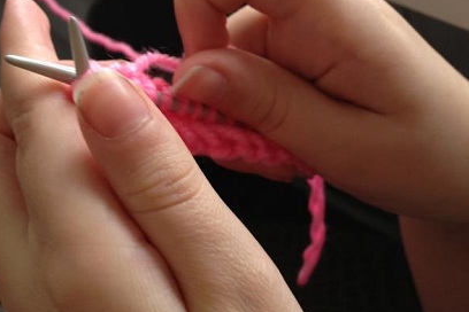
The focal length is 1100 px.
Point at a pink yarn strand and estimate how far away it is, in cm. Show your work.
Location: (314, 229)
Edge pixels: (307, 282), (320, 176)
Size in pixels = √((320 - 307)² + (282 - 176)²) = 107 px
Real size ≈ 2.9 cm
Depth = focal length · real size / size in pixels = 1100 · 2.9 / 107 = 29.8 cm
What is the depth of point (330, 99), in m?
0.275
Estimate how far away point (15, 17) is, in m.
0.261
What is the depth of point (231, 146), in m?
0.277
